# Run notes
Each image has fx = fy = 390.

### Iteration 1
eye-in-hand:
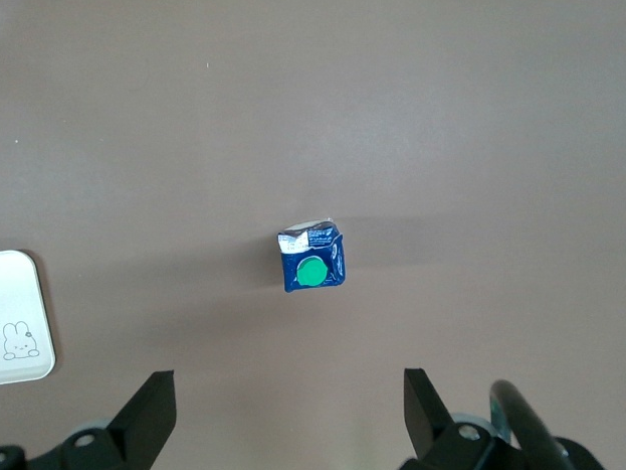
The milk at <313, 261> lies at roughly 42.8 centimeters from the camera.

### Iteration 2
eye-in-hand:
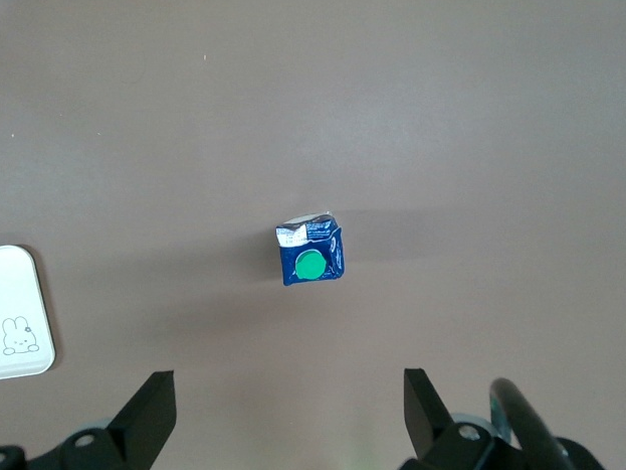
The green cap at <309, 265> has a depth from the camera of 42.6 centimeters.
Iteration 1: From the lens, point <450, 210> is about 61.9 centimeters away.
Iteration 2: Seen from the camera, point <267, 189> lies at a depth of 61.4 centimeters.
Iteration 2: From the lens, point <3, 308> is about 63.7 centimeters away.
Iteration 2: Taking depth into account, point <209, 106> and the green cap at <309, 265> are 32.7 centimeters apart.
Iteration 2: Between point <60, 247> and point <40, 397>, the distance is 26.7 centimeters.
